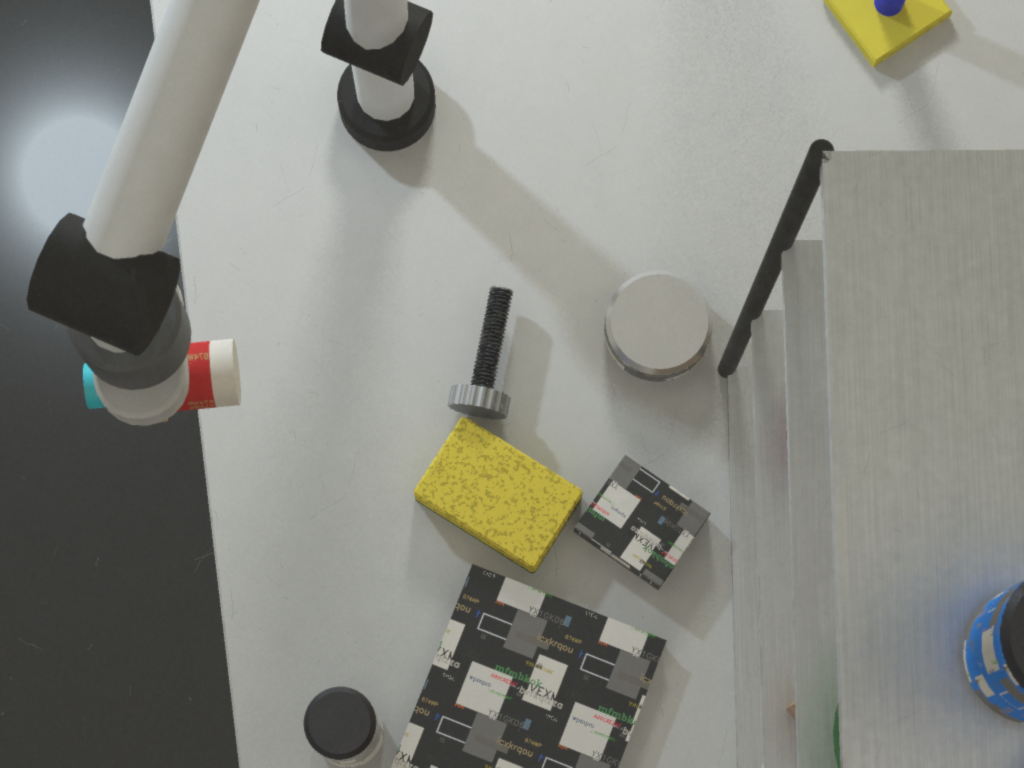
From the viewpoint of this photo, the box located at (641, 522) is 1.95 m away.
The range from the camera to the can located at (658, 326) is 1.97 m.
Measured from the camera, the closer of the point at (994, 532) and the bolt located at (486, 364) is the point at (994, 532).
